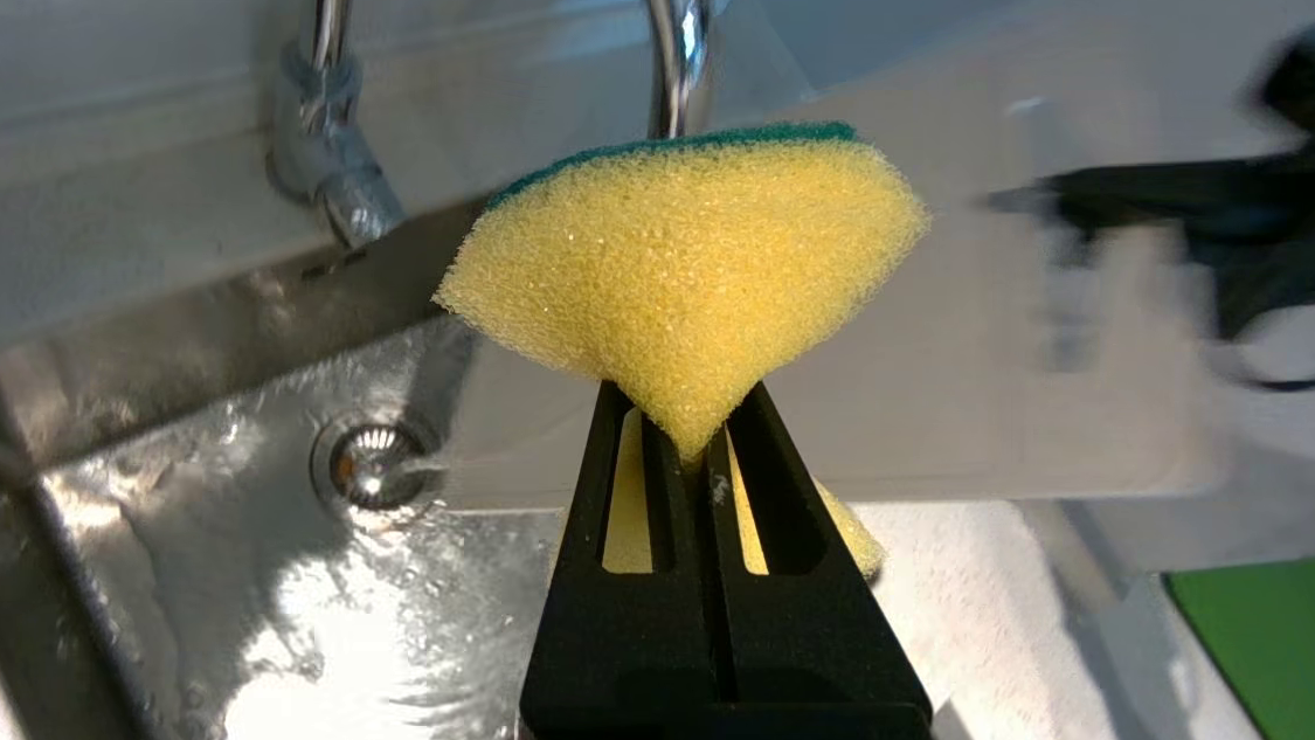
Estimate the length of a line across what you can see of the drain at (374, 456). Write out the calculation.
True size ≈ 7.3 cm
Edges: (370, 510), (377, 424)
Apparent size = sqrt((377 - 370)^2 + (510 - 424)^2) = 86 px
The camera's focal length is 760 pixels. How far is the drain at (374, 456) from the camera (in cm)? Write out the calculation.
Distance = focal length * true size / apparent size = 760 * 7.3 / 86 = 64.5 cm
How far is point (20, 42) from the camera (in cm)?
34.6
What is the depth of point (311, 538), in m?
0.603
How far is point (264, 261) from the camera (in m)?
0.471
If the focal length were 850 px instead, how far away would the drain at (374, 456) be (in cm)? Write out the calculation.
Distance = focal length * true size / apparent size = 850 * 7.3 / 86 = 72.2 cm
